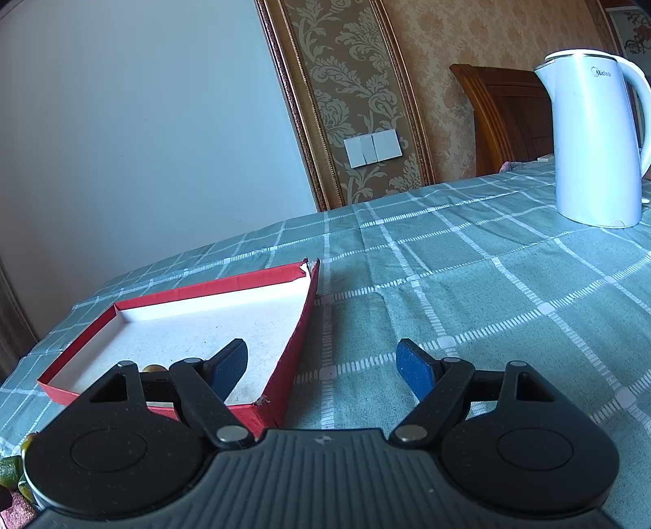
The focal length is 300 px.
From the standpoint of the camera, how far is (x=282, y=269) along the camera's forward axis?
0.326 m

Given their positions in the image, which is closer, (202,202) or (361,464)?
(361,464)

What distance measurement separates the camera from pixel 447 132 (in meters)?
0.942

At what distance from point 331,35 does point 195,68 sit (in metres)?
0.416

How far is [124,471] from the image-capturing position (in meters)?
0.038

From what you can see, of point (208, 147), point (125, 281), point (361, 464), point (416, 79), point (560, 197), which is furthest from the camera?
point (416, 79)

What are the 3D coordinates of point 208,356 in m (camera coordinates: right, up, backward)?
(-0.106, -0.080, -0.264)

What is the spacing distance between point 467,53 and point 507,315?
1189 millimetres

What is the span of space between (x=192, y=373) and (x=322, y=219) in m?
0.532

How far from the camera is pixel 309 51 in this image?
711 millimetres

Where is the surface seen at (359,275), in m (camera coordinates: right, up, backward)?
(0.041, -0.005, -0.336)

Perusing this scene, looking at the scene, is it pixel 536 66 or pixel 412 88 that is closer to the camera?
pixel 412 88

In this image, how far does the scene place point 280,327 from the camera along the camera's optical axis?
277 mm

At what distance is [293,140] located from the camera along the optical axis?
2.712 feet

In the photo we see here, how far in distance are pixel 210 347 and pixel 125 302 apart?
21.0 centimetres

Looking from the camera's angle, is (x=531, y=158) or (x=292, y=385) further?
(x=531, y=158)

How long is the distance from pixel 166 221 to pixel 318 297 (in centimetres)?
72.4

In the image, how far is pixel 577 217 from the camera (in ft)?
0.957

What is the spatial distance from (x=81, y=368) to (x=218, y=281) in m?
0.227

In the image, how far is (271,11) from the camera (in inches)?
24.92

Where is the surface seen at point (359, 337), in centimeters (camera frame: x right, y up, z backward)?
(3.0, -5.2, -23.7)

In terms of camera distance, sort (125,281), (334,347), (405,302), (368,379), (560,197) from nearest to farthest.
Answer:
(368,379) → (334,347) → (405,302) → (560,197) → (125,281)

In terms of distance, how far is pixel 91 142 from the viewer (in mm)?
699
